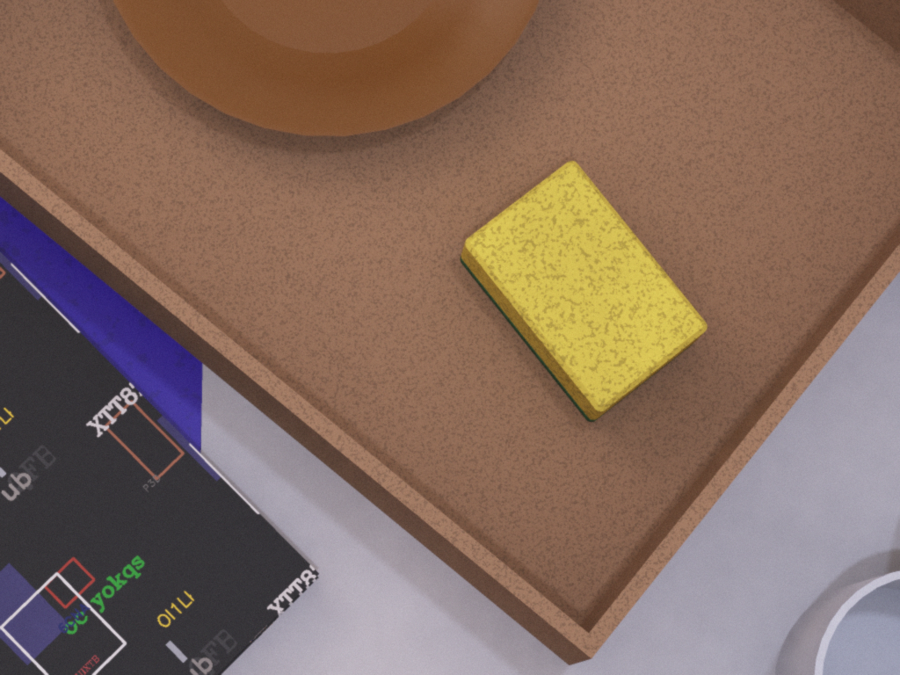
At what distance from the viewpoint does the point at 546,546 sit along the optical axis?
95.3 cm

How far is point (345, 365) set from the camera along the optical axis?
96.1 cm

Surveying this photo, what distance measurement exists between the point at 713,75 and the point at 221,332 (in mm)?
251

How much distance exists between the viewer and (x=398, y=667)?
944mm

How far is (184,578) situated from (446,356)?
0.142 meters

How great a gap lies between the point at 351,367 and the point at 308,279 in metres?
0.041

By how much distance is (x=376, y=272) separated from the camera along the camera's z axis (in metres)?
0.968

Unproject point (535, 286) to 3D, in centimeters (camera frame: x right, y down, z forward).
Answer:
(3.4, -2.1, 93.7)

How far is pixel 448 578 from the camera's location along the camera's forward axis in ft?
3.121

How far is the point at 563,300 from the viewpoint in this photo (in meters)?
0.936

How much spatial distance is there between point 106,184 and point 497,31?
17.4 cm

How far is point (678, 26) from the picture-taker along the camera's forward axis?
0.995 meters

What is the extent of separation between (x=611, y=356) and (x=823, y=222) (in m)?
0.120

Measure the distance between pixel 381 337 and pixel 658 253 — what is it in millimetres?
122

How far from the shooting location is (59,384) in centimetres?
93.3

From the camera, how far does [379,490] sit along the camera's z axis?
900 mm

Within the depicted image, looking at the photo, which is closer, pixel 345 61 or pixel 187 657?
pixel 187 657

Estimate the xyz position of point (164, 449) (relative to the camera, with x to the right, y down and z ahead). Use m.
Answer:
(-0.114, 0.045, 0.931)

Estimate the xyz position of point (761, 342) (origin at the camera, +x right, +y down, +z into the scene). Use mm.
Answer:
(130, 2, 973)
